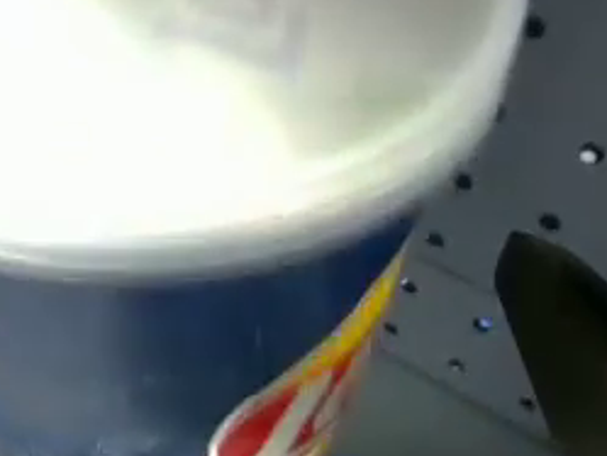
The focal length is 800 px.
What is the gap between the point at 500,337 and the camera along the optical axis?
278 millimetres

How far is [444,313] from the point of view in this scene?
0.284 metres

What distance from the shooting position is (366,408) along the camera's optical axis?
28.9 centimetres

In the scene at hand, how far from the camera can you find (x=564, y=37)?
0.217 m

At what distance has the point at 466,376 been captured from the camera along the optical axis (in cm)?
29.3

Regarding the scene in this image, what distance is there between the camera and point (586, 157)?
0.233m

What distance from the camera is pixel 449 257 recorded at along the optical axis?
270 mm

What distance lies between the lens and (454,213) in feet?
0.855

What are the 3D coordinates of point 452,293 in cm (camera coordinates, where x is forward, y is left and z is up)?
(27.8, -4.7, -2.2)

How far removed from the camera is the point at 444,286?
0.912ft
